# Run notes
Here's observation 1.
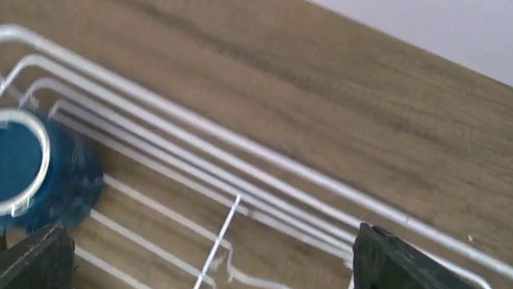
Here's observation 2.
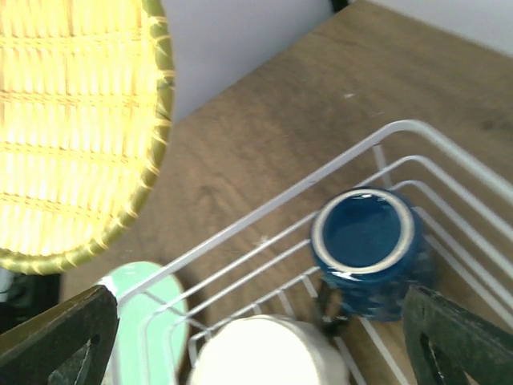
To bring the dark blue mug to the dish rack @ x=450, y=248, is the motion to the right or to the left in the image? right
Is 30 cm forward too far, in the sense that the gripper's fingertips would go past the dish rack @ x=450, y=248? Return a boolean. true
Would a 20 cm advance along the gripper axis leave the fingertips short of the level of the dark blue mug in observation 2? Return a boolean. false
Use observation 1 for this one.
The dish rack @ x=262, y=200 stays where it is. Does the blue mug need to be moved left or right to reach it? right
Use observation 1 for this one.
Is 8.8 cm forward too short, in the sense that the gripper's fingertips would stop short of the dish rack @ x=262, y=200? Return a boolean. true
